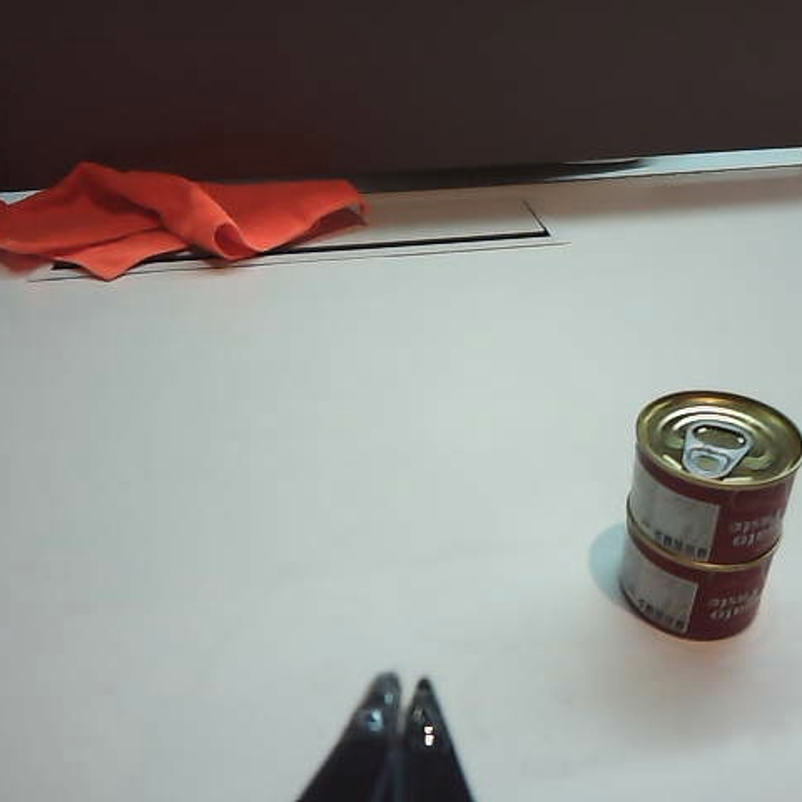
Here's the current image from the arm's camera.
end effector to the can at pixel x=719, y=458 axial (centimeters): 14.2
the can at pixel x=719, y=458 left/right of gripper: right
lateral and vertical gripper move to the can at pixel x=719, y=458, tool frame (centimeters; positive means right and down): 8.5, 5.5
